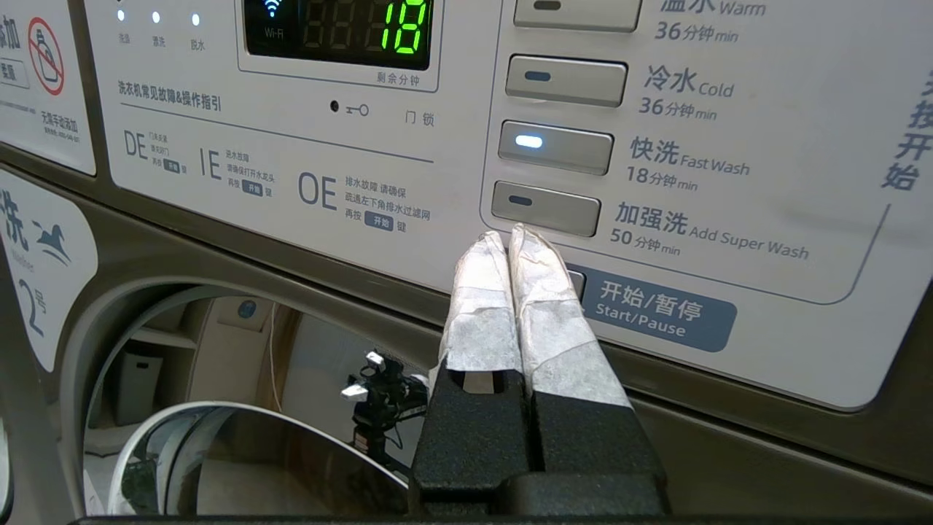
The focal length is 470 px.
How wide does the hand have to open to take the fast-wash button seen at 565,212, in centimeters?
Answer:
1.1 centimeters
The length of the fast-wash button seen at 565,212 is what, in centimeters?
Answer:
3.3 centimeters
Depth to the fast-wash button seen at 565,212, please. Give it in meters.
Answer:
0.142 meters
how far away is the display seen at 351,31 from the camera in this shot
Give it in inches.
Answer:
6.2 inches
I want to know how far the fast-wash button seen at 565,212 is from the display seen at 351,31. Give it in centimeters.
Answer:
9.3 centimeters
